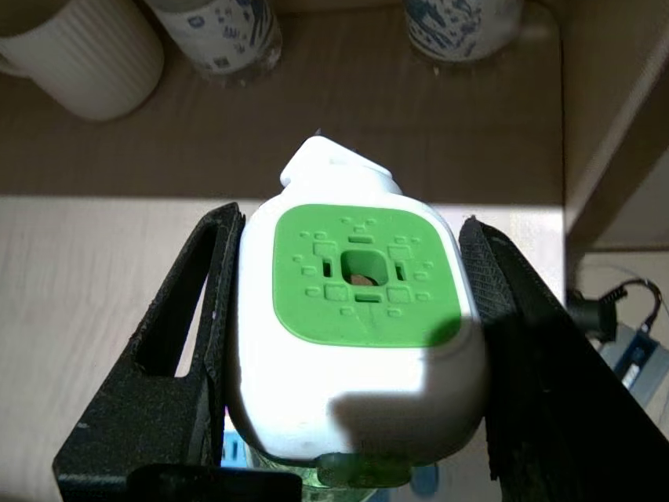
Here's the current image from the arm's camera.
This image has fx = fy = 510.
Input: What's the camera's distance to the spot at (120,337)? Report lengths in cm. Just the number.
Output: 32.7
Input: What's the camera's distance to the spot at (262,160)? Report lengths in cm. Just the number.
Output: 33.7
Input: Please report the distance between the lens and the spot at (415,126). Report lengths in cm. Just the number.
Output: 31.9
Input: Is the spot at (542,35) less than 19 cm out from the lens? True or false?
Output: False.
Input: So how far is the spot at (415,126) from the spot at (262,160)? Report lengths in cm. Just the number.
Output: 10.1
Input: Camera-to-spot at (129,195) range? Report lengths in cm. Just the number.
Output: 35.3
